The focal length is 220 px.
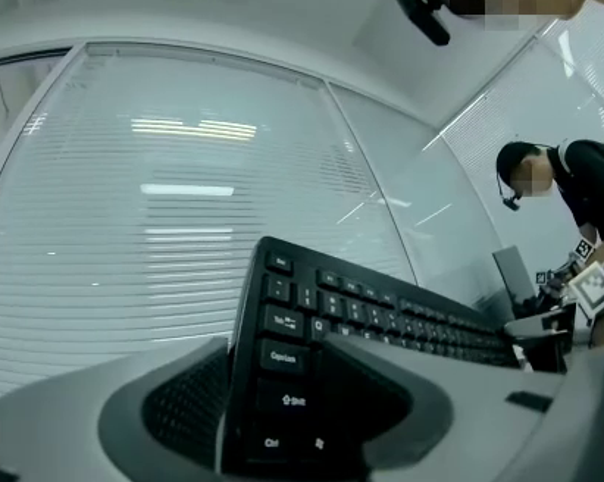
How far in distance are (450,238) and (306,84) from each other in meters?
1.07

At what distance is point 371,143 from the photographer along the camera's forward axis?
98.7cm

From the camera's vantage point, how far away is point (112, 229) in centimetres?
37.6

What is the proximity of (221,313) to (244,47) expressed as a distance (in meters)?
1.26

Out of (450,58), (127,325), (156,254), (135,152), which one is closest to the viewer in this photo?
(127,325)

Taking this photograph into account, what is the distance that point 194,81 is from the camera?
68.5 centimetres

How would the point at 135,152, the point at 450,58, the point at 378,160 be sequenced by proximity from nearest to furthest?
the point at 135,152
the point at 378,160
the point at 450,58

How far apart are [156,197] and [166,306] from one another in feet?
0.85

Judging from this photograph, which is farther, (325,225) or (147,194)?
(325,225)

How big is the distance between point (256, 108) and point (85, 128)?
0.60 m

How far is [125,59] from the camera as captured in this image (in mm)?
573

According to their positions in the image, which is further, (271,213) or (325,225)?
(325,225)

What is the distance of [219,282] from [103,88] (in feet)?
2.57

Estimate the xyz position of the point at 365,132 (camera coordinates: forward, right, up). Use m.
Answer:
(1.012, 0.319, 0.525)

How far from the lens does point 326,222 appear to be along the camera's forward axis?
66.9 centimetres

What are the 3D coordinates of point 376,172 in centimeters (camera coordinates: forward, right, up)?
(89.2, 31.7, 28.3)

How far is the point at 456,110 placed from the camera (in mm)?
1572

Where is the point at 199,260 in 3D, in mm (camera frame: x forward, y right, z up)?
(450, -223, -45)

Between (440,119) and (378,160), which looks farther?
(440,119)

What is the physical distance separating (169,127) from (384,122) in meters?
1.15

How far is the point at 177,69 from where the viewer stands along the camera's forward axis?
672mm

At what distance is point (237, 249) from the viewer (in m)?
0.50

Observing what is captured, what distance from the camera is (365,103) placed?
1203mm
